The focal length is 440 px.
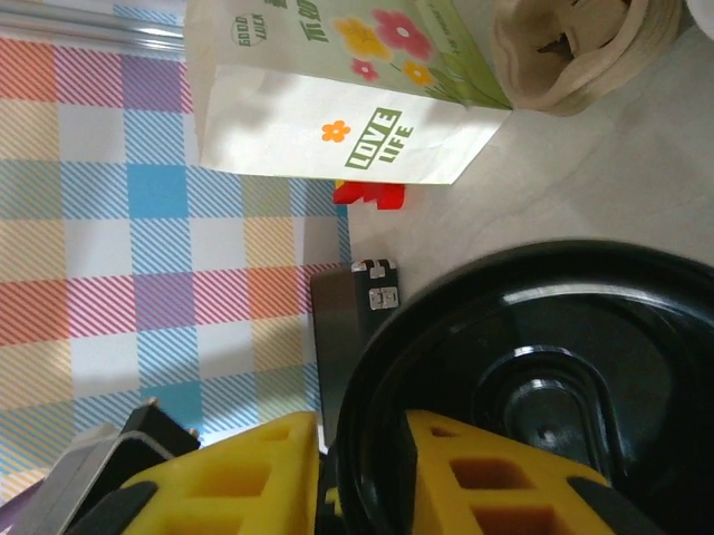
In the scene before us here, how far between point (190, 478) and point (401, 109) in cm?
34.5

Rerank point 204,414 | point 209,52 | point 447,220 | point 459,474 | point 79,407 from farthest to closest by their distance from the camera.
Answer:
point 204,414, point 79,407, point 447,220, point 209,52, point 459,474

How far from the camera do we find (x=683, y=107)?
276 mm

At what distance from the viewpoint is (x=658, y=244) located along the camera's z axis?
294 millimetres

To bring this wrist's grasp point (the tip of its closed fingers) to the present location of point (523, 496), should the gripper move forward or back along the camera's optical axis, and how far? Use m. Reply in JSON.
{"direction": "back", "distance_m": 0.034}

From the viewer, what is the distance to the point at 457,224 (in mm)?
484

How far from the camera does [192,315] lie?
69.6cm

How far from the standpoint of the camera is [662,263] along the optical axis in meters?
0.071

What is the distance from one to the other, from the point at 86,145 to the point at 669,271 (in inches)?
29.81

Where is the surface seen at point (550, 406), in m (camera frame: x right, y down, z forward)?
(0.045, 0.031, 0.098)

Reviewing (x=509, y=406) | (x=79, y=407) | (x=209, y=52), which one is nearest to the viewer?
(x=509, y=406)

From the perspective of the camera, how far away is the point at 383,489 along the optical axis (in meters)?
0.091

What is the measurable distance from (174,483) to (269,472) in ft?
0.045

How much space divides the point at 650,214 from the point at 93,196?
0.692 m

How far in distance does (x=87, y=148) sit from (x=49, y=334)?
10.94 inches

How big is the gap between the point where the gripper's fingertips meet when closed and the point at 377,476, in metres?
0.009

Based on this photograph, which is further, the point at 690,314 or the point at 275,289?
the point at 275,289

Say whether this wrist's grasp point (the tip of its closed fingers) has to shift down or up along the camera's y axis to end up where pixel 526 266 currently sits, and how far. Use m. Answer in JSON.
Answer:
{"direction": "up", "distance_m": 0.035}

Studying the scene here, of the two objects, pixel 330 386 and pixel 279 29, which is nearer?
pixel 279 29

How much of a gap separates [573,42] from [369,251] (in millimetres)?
418

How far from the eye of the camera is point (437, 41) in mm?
409

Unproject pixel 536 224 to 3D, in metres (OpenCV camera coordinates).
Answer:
(0.163, -0.039, 0.387)

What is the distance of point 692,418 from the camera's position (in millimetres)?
90

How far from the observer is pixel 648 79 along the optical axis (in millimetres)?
293

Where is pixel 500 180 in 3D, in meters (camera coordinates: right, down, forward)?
(0.143, -0.086, 0.422)

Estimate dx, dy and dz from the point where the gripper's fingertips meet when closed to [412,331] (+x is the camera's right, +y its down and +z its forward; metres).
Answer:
(0.010, -0.023, -0.011)

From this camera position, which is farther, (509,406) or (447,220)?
(447,220)
